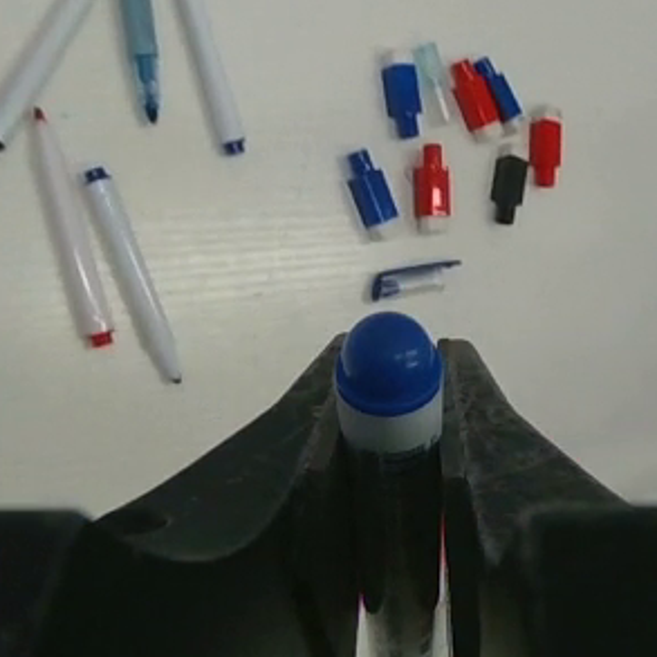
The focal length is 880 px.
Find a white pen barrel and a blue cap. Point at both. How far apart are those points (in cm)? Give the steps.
White pen barrel: at (57, 180), depth ≈ 30.8 cm
Blue cap: at (391, 364), depth ≈ 9.9 cm
Offset in the image plane ≈ 13.5 cm
Depth offset = 30.8 − 9.9 = 20.9 cm
Straight-line distance = √(offset in the image plane² + depth offset²) = √(13.5² + 20.9²) = 24.9 cm
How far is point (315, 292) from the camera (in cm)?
36.9
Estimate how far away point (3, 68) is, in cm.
30.6
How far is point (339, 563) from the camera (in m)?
0.101
